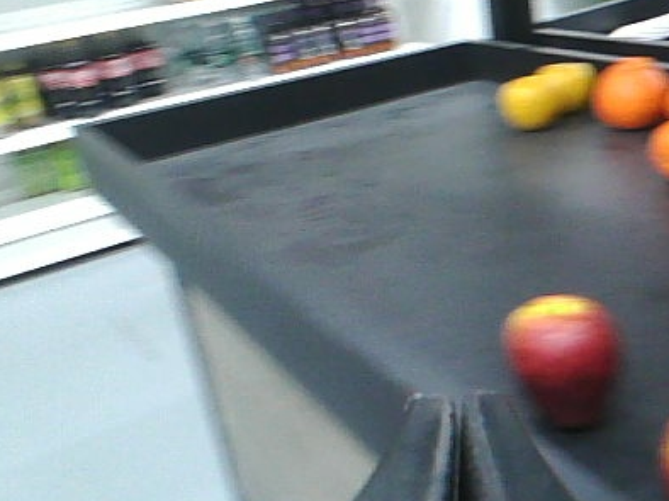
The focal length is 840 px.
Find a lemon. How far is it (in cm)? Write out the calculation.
Pixel: (528, 104)
Edges: (499, 109), (557, 96)
Apparent size = sqrt((557 - 499)^2 + (109 - 96)^2) = 59 px
Physical size ≈ 8.4 cm
Distance = focal length * physical size / apparent size = 840 * 8.4 / 59 = 119.6 cm
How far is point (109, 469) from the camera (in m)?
1.717
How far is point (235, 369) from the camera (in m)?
1.162
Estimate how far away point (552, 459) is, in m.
0.421
